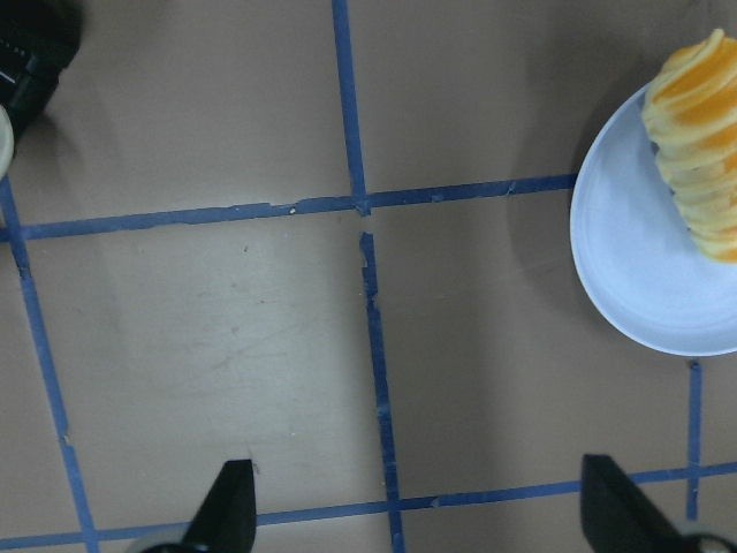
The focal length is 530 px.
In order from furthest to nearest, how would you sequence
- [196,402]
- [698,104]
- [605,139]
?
[196,402] > [605,139] > [698,104]

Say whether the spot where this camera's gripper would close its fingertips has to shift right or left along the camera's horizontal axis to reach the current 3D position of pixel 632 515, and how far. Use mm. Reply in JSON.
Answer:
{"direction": "right", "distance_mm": 44}

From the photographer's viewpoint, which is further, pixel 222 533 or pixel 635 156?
pixel 635 156

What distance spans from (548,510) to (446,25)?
0.372 meters

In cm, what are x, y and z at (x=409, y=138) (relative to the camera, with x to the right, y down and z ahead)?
(2.6, -9.5, 36.1)

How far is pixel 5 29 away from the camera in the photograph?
1.006 ft

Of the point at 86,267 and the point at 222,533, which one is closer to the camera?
the point at 222,533

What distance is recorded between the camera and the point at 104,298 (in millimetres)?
378

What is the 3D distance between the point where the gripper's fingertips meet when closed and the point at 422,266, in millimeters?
231

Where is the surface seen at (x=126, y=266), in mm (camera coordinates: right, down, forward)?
(-172, -8, 373)

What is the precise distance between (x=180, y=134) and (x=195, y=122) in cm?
1.3

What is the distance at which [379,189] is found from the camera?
368 millimetres

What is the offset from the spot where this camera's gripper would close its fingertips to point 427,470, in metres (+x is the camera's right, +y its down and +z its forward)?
(0.031, 0.092, 0.256)

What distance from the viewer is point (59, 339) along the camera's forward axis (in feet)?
1.256

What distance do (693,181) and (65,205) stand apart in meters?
0.414

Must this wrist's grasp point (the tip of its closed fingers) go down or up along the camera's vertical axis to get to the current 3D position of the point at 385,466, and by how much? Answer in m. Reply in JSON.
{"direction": "down", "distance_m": 0.088}

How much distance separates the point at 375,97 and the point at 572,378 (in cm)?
25.1

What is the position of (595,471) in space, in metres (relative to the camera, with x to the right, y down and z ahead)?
(0.057, 0.049, 0.135)

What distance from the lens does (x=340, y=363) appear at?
39.5 cm

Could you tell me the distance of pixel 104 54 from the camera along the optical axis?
343 millimetres

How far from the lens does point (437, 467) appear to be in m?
0.416

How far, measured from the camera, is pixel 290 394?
15.69 inches

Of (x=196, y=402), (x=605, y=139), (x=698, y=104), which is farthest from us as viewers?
(x=196, y=402)

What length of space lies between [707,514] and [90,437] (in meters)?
0.493

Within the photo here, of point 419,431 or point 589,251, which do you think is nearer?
point 589,251

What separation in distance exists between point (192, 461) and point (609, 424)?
12.67 inches

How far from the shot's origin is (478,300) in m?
0.388
